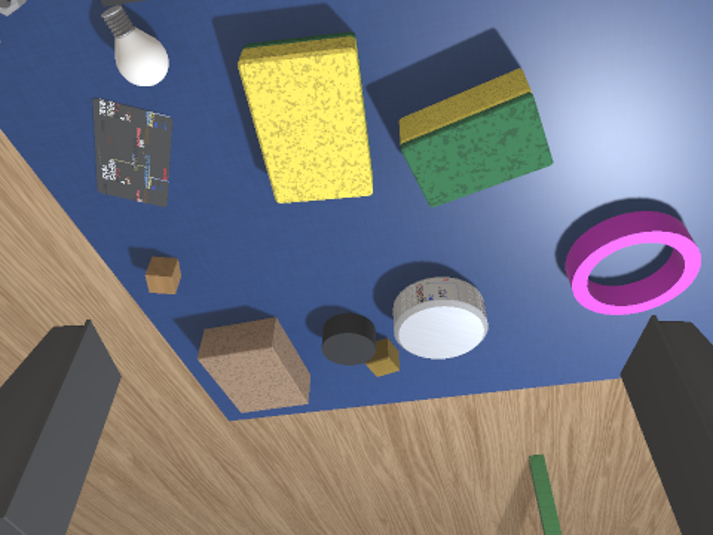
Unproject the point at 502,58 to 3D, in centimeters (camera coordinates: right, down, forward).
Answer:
(9.4, -13.5, 36.5)

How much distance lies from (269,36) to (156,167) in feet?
0.458

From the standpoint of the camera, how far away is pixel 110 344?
199.9 cm

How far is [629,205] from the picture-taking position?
0.449m

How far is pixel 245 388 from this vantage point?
22.83 inches

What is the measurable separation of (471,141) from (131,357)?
1956 millimetres

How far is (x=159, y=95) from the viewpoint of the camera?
0.387 meters

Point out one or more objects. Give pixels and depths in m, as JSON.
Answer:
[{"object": "cube", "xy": [164, 275], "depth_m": 0.484}, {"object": "cap", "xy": [348, 339], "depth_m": 0.539}, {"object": "bulb", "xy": [135, 49], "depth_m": 0.337}, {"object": "card", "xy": [132, 152], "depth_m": 0.419}, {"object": "can", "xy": [440, 317], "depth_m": 0.497}, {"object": "sponge", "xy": [309, 116], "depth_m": 0.368}]

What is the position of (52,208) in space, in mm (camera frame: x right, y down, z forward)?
(-842, -162, 1556)

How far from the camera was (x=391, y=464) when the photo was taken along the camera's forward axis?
262.7 cm

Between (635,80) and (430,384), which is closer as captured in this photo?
(635,80)

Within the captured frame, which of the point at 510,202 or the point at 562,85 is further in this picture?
the point at 510,202

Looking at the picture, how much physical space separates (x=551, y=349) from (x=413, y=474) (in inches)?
90.62

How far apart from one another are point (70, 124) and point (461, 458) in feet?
8.108

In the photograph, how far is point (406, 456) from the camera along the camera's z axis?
8.437ft

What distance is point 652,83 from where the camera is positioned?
376 mm

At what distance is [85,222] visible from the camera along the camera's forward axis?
47.1 cm

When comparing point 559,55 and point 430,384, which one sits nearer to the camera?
point 559,55
